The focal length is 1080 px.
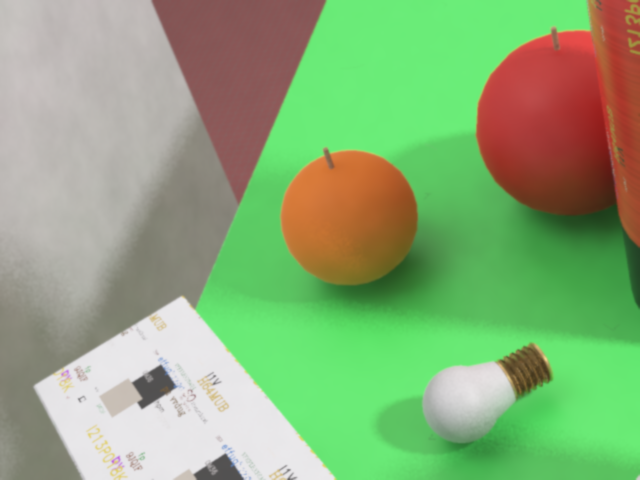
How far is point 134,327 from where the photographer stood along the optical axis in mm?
383

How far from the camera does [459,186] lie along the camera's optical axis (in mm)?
527

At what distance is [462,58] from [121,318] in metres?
0.420

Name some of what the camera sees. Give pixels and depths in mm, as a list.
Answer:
- bulb (482, 393): 390 mm

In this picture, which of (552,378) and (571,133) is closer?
(552,378)

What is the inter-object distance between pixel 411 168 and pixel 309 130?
81 millimetres

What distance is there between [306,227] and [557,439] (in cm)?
13.9

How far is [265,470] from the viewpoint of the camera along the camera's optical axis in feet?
1.030

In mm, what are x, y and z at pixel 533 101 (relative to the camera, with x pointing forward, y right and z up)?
(442, 87, 57)

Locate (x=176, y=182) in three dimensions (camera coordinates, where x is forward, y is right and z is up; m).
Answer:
(1.023, -0.136, 0.055)

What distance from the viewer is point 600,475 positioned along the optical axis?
0.377 m

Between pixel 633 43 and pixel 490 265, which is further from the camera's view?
pixel 490 265

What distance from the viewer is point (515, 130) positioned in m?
0.447

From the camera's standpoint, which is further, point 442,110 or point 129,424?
point 442,110

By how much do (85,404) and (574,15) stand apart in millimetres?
390

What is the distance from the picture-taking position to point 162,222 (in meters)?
0.991

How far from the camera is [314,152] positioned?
0.589 m

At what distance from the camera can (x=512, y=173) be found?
1.499 feet
